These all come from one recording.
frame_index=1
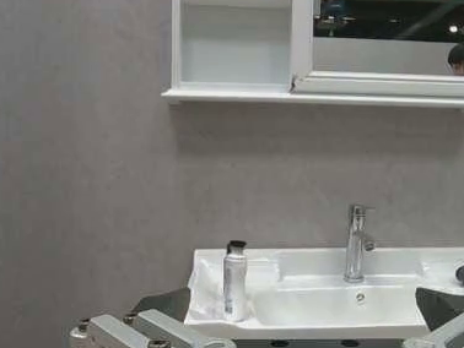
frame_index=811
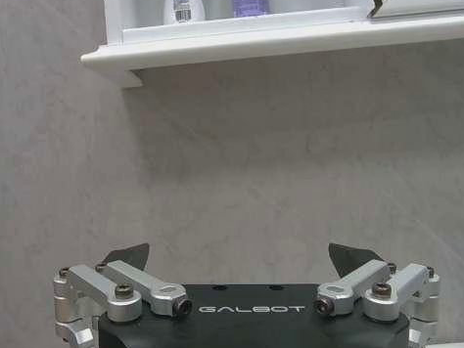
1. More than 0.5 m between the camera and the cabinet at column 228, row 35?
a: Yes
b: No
b
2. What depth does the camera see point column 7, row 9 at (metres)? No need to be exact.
0.5 m
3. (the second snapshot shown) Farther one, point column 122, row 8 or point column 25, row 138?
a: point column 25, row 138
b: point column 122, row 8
a
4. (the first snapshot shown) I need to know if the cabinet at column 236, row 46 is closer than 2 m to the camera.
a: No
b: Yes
b
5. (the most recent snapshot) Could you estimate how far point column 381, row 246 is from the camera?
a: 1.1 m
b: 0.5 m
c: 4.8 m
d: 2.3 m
b
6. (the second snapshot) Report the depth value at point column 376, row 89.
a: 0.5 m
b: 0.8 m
a
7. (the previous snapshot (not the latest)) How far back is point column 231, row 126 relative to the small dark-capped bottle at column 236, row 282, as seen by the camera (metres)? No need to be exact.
0.3 m
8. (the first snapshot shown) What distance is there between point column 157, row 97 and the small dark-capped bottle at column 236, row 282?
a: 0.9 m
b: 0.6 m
b
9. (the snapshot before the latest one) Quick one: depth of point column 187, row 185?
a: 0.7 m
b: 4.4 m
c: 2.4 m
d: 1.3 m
d
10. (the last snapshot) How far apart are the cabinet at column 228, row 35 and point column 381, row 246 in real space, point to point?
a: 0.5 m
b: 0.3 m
b
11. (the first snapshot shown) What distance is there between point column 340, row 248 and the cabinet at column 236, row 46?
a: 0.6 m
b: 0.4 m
a
